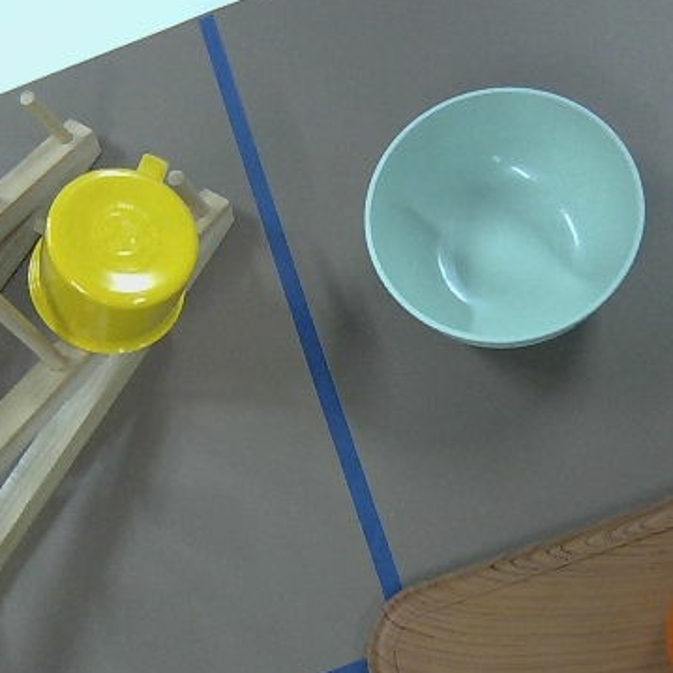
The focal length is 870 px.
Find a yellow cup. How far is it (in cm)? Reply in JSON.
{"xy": [117, 252], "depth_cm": 39.0}
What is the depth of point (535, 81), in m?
0.508
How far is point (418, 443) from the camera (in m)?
0.455
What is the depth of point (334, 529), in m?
0.447
